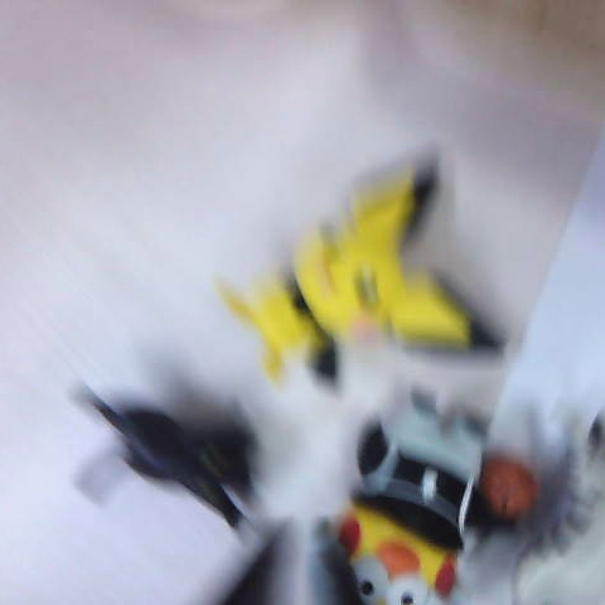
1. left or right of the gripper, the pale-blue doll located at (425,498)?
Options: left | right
right
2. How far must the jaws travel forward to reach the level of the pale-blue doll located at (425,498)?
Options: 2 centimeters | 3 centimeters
3 centimeters
